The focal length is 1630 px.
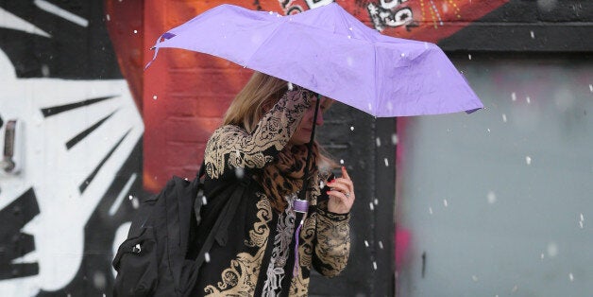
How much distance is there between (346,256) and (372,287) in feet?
13.4

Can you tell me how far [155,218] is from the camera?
574 centimetres

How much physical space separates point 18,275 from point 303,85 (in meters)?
6.57

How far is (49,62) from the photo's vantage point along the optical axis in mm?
10937

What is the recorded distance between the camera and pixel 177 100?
10469mm

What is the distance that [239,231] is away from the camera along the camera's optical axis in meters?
5.78

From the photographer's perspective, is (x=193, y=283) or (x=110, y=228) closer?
(x=193, y=283)

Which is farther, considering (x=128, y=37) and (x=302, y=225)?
(x=128, y=37)

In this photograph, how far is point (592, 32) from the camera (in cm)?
980

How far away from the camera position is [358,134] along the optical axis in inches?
403

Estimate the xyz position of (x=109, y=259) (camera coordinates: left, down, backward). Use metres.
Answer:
(1.26, 0.75, -10.95)

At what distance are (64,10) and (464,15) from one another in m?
2.74

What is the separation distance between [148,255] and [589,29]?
4.92 metres

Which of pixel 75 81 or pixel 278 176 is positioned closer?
pixel 278 176

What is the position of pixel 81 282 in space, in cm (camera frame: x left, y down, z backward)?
(145, 90, -1103)

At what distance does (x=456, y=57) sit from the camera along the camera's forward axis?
10195 mm

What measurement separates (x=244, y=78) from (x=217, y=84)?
0.59 feet

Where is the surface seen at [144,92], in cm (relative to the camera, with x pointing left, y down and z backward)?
(99, -37, -1060)

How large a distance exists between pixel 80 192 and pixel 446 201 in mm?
2495

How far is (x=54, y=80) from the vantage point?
11.0m

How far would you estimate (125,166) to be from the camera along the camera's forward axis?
10.9 m
